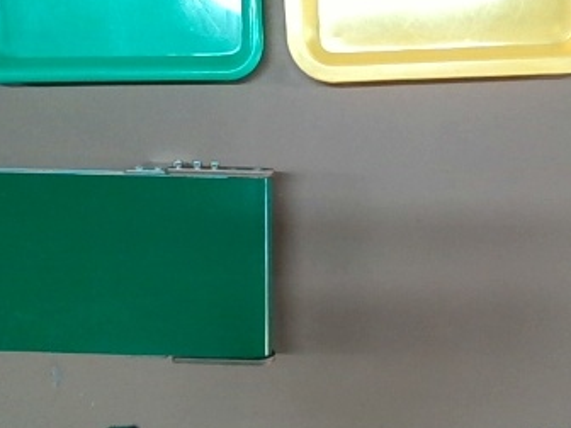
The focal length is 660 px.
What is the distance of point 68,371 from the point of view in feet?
2.127

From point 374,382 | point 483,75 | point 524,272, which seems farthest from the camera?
point 374,382

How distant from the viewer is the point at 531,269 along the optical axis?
564 millimetres

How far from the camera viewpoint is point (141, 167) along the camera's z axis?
0.598 metres

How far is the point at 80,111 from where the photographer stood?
0.601m

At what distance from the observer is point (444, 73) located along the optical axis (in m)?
0.527

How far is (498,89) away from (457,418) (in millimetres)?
305

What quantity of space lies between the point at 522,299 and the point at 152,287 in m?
0.319

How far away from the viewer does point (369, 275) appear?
1.928ft

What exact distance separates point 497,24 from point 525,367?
0.309 m

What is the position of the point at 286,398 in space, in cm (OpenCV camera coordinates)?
(0.2, 17.2, 62.1)

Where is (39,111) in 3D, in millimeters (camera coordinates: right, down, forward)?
(-210, -90, 607)

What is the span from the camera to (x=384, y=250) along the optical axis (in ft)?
1.907

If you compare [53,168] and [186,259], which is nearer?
[186,259]

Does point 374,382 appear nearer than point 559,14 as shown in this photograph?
No

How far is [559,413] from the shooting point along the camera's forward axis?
1.915 ft

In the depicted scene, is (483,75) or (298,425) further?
(298,425)

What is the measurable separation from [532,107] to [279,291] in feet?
0.905

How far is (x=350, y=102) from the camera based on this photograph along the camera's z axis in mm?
563

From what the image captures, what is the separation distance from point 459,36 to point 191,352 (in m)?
0.346

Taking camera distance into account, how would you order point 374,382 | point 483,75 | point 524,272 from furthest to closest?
point 374,382
point 524,272
point 483,75

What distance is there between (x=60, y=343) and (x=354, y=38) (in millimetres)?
351

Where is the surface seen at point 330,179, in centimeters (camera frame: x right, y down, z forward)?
(4.1, -3.1, 57.8)
